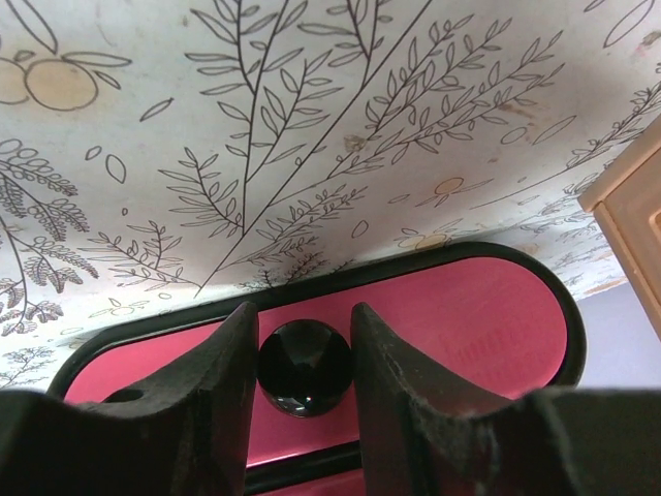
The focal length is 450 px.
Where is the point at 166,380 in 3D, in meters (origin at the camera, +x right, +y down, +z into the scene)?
(-0.030, 0.024, 0.079)

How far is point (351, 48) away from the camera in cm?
7.2

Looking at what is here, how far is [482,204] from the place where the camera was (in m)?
0.147

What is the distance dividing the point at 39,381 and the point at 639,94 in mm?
263

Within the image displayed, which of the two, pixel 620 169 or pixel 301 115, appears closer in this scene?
pixel 301 115

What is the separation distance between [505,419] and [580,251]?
0.242 m

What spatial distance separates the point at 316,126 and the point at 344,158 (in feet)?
0.048

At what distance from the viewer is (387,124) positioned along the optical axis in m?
0.094

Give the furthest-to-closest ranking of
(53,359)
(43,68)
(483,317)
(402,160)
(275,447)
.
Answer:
(53,359) > (483,317) > (275,447) > (402,160) > (43,68)

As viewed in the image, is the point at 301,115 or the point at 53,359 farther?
the point at 53,359

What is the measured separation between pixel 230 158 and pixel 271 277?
75mm

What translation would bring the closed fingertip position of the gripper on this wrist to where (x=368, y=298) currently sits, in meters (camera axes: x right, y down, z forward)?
(0.022, -0.003, 0.007)

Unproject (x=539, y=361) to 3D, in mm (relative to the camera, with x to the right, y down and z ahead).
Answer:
(69, 38, 151)

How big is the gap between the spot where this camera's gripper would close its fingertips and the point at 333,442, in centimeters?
4.3

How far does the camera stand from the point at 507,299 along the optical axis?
0.158 meters

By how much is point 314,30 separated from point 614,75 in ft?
0.232

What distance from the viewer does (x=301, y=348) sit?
0.412 ft

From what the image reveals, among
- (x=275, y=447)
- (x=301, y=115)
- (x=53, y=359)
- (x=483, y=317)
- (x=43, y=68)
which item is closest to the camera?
(x=43, y=68)

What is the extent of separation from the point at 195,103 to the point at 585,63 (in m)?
0.077

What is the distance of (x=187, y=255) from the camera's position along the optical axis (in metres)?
0.126

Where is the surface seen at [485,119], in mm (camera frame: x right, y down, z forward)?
(34, -29, 101)

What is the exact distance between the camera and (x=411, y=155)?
0.352ft

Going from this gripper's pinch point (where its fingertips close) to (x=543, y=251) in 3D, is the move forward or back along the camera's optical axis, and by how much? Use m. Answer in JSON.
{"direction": "forward", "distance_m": 0.073}

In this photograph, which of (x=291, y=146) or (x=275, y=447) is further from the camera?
(x=275, y=447)

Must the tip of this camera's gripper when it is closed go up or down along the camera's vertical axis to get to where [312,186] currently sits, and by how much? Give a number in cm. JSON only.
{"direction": "up", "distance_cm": 3.5}

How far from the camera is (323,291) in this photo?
16.0 cm

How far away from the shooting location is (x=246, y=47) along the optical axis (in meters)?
0.066
